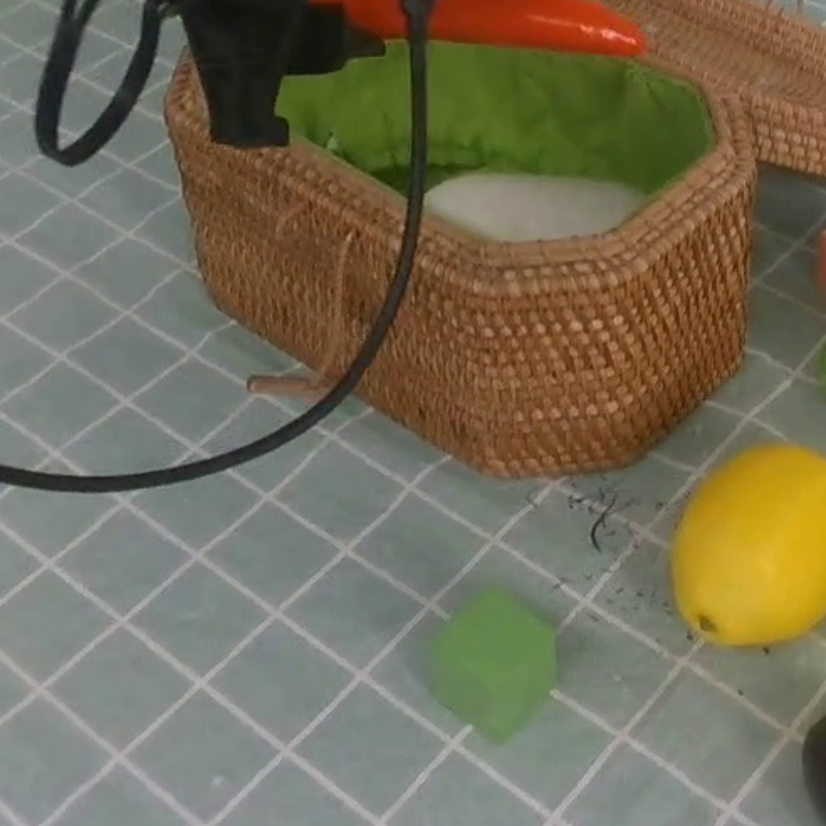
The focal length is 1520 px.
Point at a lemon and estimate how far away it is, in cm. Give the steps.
Pixel: (774, 517)
Endpoints: (712, 641), (820, 453)
Span in pixels = √((820 - 712)² + (641 - 453)²) = 217 px
Actual span ≈ 8.3 cm
Depth = focal length · actual span / span in pixels = 1520 · 8.3 / 217 = 58.1 cm
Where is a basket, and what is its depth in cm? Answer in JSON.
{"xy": [566, 341], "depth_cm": 59.7}
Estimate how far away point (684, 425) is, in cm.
68.2
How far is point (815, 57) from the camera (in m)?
0.812
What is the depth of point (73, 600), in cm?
62.8
